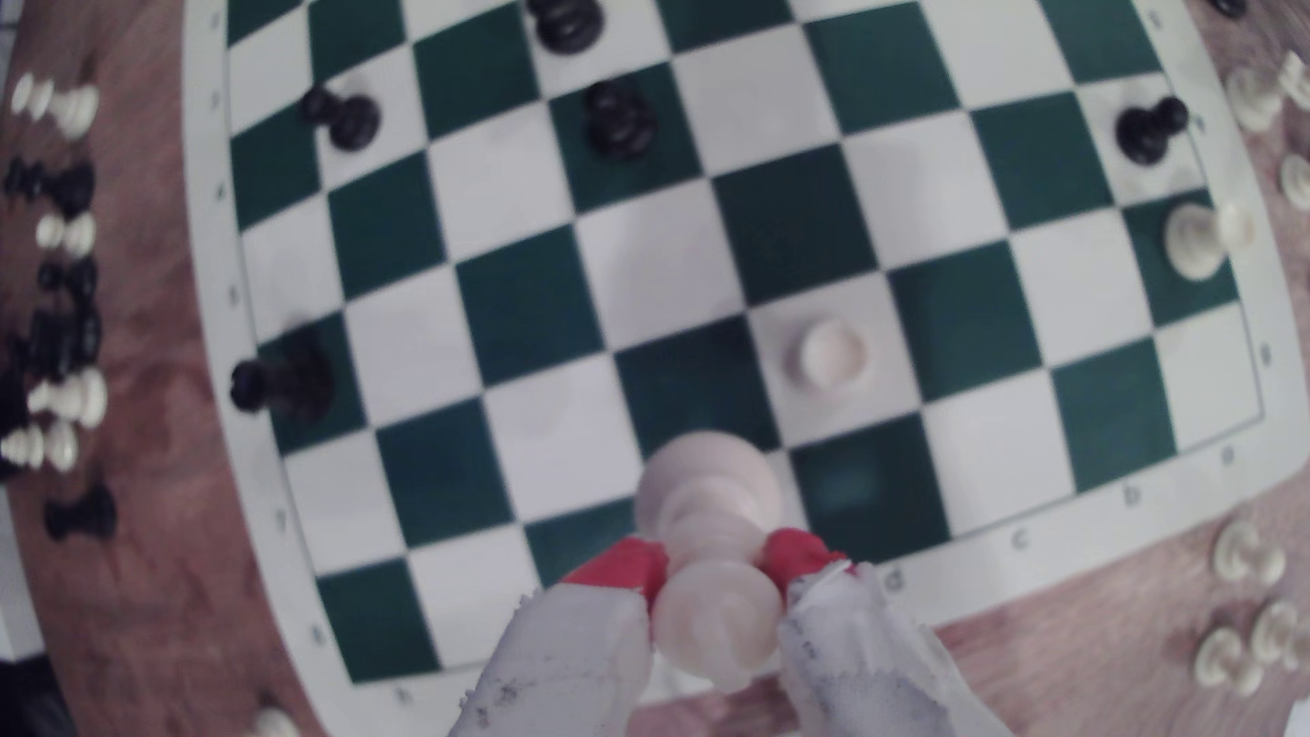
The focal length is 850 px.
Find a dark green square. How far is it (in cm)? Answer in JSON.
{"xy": [798, 236], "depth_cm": 20.9}
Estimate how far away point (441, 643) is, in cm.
22.1
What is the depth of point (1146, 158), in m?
0.192
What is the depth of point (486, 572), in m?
0.219
